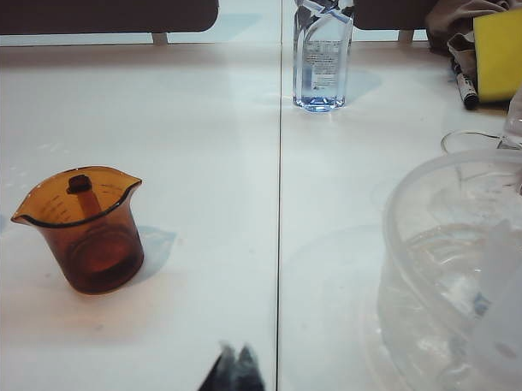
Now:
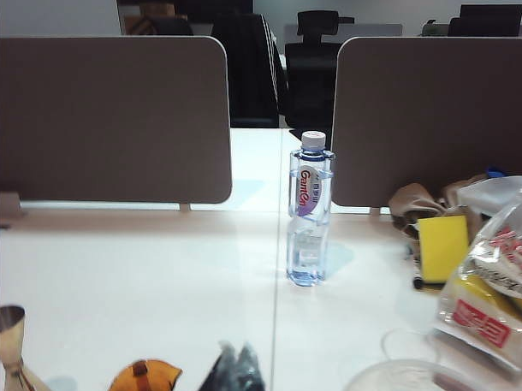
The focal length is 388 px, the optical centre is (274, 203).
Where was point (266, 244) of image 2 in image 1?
[266, 72]
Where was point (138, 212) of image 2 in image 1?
[101, 47]
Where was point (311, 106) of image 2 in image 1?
out of view
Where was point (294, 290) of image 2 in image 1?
[305, 116]
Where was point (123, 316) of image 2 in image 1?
[77, 146]
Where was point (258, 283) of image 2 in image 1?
[256, 110]
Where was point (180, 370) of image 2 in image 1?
[138, 180]
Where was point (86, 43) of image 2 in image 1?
out of view
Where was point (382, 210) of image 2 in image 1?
[415, 35]
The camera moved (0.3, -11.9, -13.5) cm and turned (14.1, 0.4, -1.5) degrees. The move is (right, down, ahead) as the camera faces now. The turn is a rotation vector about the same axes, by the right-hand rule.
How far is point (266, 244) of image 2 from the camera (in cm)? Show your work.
In image 1: (266, 72)
Lens distortion: small
Without the rotation = (266, 72) rotated by (-14.1, -0.4, 1.5) degrees = (266, 172)
Parallax in y = 172 - 244 = -72 px
Pixels from centre = 172 - 203 = -31 px
Depth = (focal length * move down - pixels from centre * move ahead) / parallax = (388 * (-11.9) - (-31) * (-13.5)) / (-72) = (-4617.2 - 418.5) / (-72) = -5035.7 / (-72) = 69.9 cm
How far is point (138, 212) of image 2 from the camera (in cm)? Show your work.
In image 1: (101, 47)
Lens distortion: small
Without the rotation = (101, 47) rotated by (-14.1, -0.4, 1.5) degrees = (112, 145)
Parallax in y = 145 - 212 = -67 px
Pixels from centre = 145 - 203 = -58 px
Depth = (focal length * move down - pixels from centre * move ahead) / parallax = (388 * (-11.9) - (-58) * (-13.5)) / (-67) = (-4617.2 - 783) / (-67) = -5400.2 / (-67) = 80.6 cm
